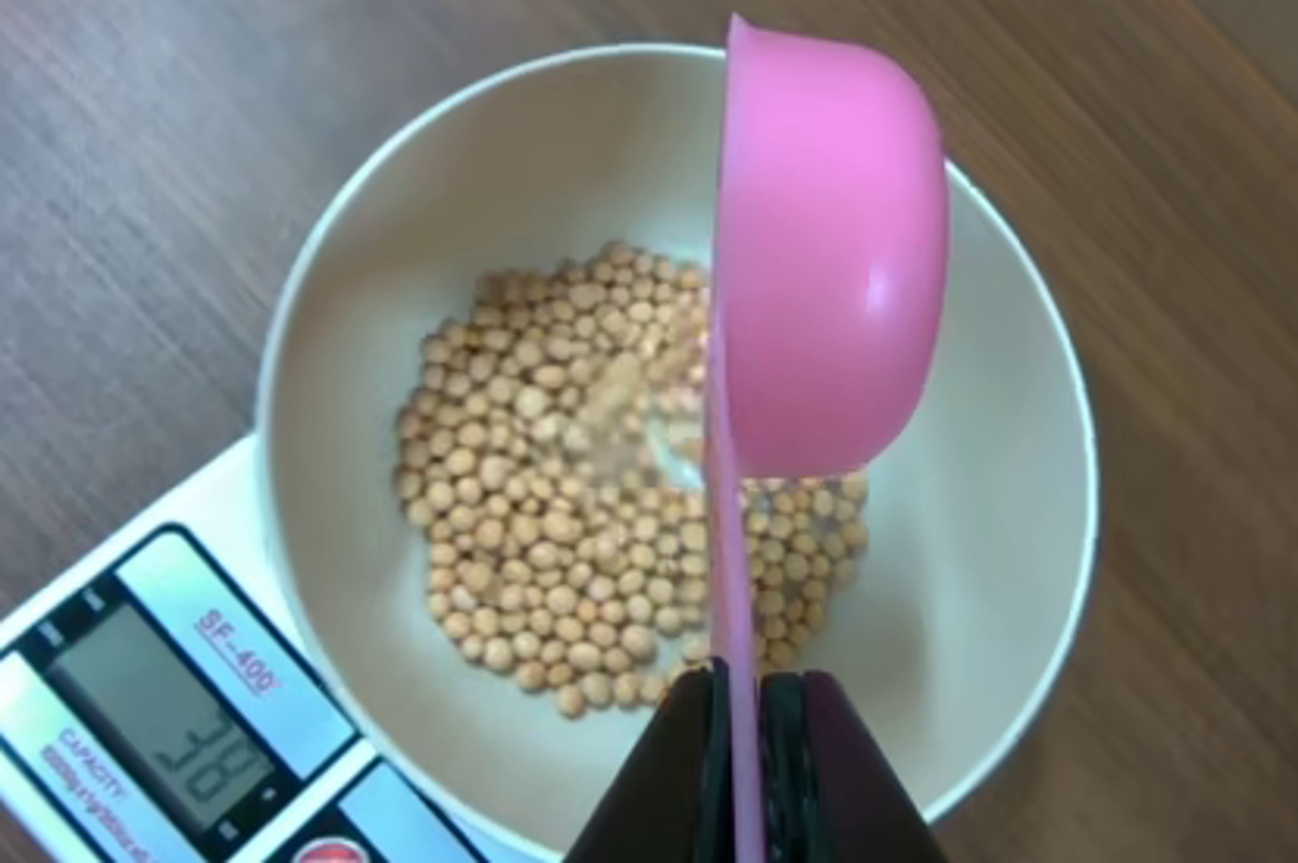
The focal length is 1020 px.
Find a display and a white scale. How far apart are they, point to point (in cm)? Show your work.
Display: at (195, 755), depth ≈ 22.4 cm
White scale: at (139, 714), depth ≈ 22.3 cm
Offset in the image plane ≈ 1.5 cm
Depth offset = 22.4 - 22.3 = 0.1 cm
Total distance = √(offset in the image plane² + depth offset²) = √(1.5² + 0.1²) = 1.5 cm
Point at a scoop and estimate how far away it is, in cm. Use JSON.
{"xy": [836, 189], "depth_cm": 12.0}
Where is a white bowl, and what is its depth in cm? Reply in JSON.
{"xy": [558, 161], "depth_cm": 23.3}
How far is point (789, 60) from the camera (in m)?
0.129
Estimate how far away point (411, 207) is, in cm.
20.9
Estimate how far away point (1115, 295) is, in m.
0.370
